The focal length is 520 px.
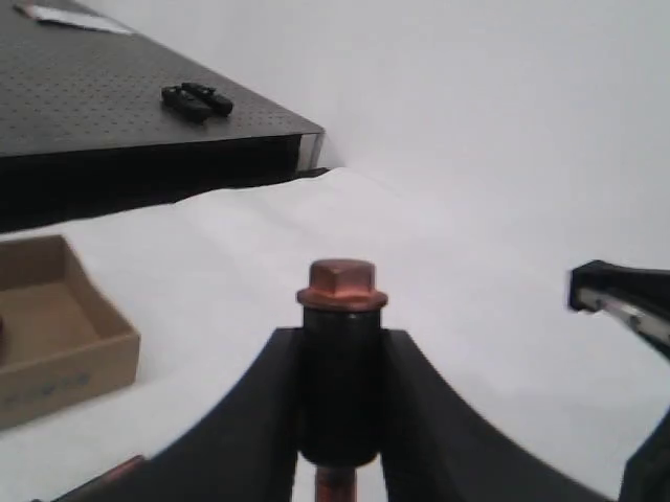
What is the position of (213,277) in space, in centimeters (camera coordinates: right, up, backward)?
(-12.9, -5.2, -54.3)

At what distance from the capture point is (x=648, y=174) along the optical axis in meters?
0.59

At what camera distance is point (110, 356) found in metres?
0.38

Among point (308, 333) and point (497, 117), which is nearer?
point (308, 333)

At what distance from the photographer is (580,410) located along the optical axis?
0.51 meters

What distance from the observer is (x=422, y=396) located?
8.5 cm

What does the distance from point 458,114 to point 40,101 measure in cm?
56.3

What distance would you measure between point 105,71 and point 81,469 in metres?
0.71

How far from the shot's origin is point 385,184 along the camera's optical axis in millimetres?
833

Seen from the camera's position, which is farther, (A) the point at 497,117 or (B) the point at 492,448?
(A) the point at 497,117

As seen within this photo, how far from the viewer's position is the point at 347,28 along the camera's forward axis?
0.81 m

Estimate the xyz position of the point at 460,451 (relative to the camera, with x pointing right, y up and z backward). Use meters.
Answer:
(0.017, -0.030, -0.070)

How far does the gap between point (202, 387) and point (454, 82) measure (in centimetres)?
51.9

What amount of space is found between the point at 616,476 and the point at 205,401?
1.164ft

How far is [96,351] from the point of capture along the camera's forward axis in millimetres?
371

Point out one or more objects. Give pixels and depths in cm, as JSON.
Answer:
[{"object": "black sleeve", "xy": [337, 388], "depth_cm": 10.2}, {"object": "copper bolt", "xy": [342, 286], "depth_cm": 10.3}]

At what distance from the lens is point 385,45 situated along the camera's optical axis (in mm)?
774

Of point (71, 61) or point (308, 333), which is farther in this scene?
point (71, 61)
